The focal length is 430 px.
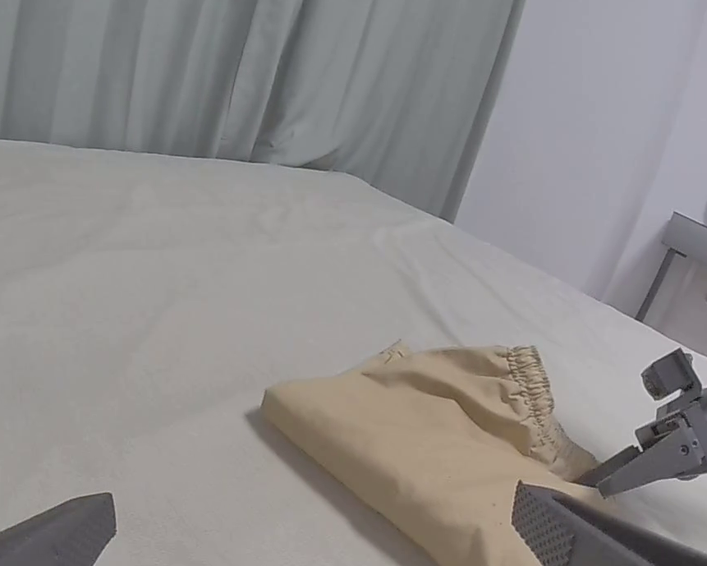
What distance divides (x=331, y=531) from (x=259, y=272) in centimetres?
36.7

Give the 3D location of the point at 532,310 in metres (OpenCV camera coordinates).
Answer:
(0.332, 0.049, 0.769)

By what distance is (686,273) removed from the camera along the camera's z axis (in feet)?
6.810

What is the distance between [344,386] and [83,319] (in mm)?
238

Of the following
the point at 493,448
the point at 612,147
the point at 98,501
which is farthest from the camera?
the point at 612,147

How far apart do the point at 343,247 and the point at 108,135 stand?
75.1 centimetres

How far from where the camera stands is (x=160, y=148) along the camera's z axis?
3.751 ft

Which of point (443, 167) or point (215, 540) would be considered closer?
point (215, 540)

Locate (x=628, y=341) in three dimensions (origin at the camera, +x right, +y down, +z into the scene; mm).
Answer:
(559, 115, 789)

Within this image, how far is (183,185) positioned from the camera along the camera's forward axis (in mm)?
843

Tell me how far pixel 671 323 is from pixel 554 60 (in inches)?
62.19

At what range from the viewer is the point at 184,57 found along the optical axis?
1.049 m

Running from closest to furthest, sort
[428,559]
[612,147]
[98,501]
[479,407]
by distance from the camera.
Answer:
[98,501] → [428,559] → [479,407] → [612,147]

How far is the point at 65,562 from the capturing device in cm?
6.3

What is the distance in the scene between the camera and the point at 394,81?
157.7 cm

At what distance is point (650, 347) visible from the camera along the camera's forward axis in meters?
0.812

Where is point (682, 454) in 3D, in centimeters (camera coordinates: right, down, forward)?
(24.7, 12.5, 26.3)

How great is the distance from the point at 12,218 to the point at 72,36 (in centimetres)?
64.8

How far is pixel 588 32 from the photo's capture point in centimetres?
176.2

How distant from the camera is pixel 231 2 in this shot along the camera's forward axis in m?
1.065

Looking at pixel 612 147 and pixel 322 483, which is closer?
pixel 322 483

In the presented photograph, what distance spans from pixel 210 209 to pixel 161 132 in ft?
1.861

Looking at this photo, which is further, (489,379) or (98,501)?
(489,379)
